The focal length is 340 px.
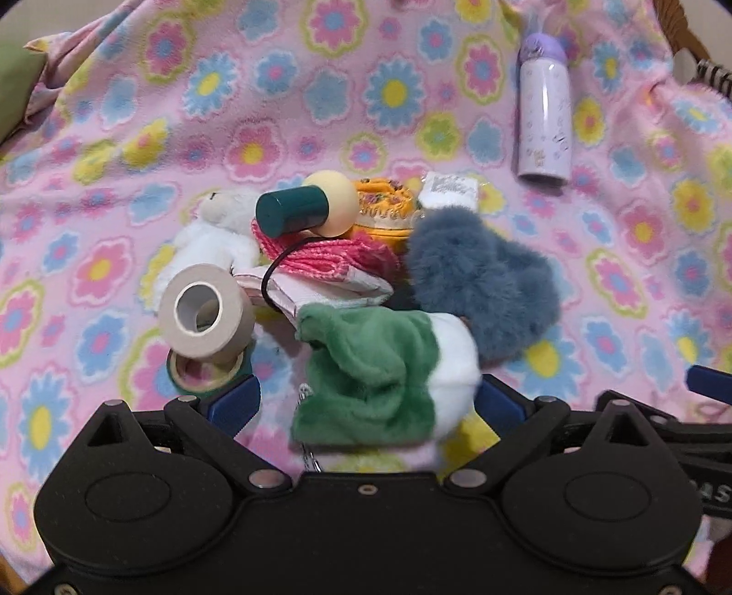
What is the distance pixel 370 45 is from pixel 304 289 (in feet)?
0.88

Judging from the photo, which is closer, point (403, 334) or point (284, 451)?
point (403, 334)

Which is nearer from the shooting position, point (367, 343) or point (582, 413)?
point (582, 413)

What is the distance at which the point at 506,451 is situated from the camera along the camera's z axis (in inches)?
2.68

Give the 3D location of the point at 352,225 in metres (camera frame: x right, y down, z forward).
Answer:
(-0.010, -0.042, 0.190)

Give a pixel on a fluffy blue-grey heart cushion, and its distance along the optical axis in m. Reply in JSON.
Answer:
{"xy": [481, 284], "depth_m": 0.163}

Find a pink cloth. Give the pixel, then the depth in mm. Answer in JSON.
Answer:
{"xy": [330, 261], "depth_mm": 161}

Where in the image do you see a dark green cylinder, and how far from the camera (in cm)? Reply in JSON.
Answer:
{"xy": [293, 211], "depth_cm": 16.1}

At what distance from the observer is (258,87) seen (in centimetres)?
26.6

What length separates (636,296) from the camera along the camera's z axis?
243 mm

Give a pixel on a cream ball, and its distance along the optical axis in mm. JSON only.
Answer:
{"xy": [336, 202], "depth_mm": 177}

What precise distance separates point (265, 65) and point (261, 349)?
268mm

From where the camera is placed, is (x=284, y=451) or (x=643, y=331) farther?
(x=643, y=331)

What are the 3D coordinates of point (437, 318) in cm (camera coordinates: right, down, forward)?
(2.8, 0.8, 13.8)

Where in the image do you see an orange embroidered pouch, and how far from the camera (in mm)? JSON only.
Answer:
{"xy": [384, 211], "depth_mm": 199}

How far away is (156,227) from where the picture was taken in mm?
239

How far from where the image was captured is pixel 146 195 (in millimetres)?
256

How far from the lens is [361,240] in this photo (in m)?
0.17

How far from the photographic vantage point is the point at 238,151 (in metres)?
0.29

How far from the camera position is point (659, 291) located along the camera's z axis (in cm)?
25.0

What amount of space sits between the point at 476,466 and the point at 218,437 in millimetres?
60

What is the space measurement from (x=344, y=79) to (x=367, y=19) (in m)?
0.07

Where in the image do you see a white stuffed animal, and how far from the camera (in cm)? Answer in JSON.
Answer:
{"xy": [220, 229], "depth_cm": 20.6}
